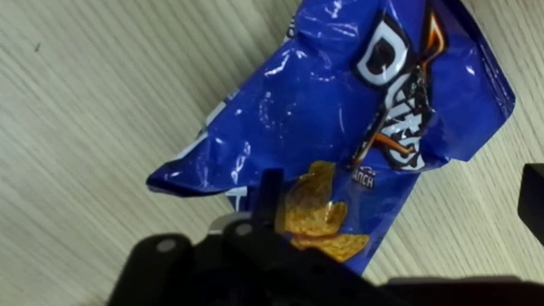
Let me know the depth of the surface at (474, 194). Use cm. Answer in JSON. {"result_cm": 23.4}
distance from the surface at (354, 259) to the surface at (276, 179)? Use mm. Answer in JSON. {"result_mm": 64}
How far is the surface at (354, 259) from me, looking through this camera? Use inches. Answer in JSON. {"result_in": 7.4}
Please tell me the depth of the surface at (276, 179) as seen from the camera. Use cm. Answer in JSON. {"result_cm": 14.8}
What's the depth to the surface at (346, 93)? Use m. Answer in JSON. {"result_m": 0.161}
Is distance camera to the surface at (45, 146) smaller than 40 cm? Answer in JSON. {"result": true}
